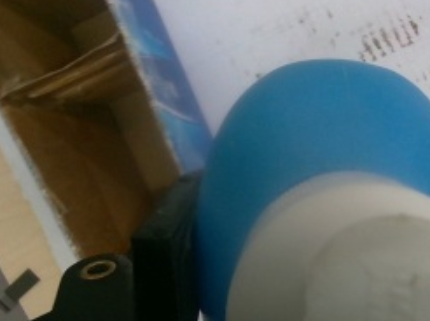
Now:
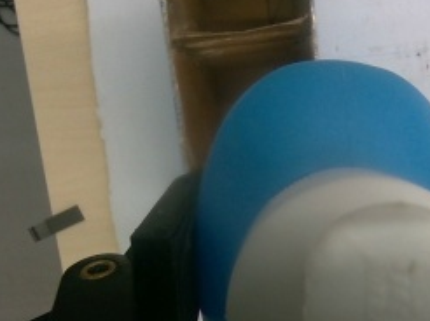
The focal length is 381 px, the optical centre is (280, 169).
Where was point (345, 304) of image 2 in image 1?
moved
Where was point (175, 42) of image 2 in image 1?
[8, 98]
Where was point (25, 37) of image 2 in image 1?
out of view
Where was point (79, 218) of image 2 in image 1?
[34, 280]
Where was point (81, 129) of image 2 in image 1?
[6, 197]
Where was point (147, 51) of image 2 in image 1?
hidden
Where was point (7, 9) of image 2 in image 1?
out of view
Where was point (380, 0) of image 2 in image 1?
out of view
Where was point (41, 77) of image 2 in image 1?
out of view
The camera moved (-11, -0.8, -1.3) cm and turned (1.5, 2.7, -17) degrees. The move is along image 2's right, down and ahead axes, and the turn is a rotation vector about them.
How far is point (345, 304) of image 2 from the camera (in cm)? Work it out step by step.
In image 1: it moved, so can't triangulate
Depth ≈ 5.4 cm
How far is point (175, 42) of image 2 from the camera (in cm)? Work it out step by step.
In image 1: (8, 98)
Lens distortion: small
Corrected for the turn = (8, 98) rotated by (-1.5, -2.7, 17) degrees = (15, 25)
Parallax in x = 15 − 175 = -160 px
Pixels from centre = 15 − 280 = -265 px
Depth = (focal length × move right − pixels from centre × move ahead) ÷ parallax = (381 × (-11) − (-265) × (-1.3)) ÷ (-160) = (-4191 − 344.5) ÷ (-160) = -4535.5 ÷ (-160) = 28.3 cm
